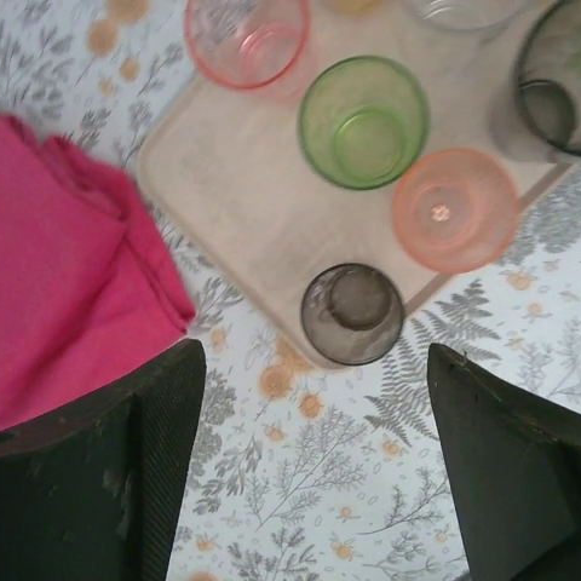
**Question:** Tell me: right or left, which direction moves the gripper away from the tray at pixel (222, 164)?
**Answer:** Right

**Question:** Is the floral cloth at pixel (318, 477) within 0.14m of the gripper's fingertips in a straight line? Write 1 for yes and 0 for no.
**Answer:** 0

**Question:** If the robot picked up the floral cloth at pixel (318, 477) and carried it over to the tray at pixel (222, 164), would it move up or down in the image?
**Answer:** Up

